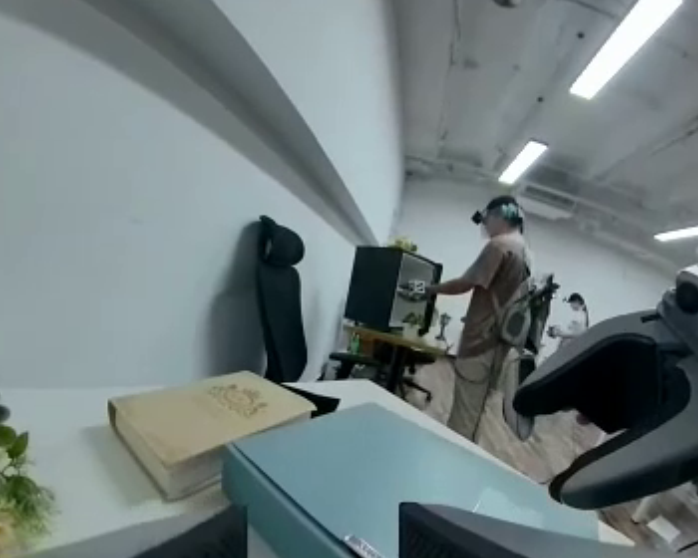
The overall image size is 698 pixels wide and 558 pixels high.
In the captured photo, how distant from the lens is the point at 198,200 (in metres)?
0.78

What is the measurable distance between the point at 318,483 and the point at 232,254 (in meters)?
0.90

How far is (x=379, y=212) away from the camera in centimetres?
315.0

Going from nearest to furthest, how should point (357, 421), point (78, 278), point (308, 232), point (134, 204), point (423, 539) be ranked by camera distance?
1. point (423, 539)
2. point (357, 421)
3. point (78, 278)
4. point (134, 204)
5. point (308, 232)

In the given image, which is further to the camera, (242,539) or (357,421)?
(357,421)

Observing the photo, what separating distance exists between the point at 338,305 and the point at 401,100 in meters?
2.37

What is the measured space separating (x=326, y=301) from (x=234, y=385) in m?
1.93

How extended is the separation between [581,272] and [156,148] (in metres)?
5.62

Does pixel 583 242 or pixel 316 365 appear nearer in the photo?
pixel 316 365

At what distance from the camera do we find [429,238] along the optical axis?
5.05 metres

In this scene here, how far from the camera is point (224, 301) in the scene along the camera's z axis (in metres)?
0.98

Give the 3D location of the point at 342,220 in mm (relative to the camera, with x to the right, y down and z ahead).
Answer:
(-50, -449, 2343)

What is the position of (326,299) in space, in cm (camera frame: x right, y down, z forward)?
(-17.4, 15.6, 230.0)

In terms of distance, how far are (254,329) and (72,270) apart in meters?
0.84

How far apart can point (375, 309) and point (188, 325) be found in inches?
44.51

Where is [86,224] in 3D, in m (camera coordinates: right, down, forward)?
(-0.478, -0.132, 0.457)

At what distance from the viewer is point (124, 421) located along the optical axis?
0.24 m

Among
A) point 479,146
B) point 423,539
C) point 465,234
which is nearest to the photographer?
point 423,539

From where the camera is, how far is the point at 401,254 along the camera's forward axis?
1.69 m

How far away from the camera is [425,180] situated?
5236 mm

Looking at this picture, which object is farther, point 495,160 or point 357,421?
point 495,160

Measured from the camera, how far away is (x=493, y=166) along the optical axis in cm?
456.5

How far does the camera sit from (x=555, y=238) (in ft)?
15.17
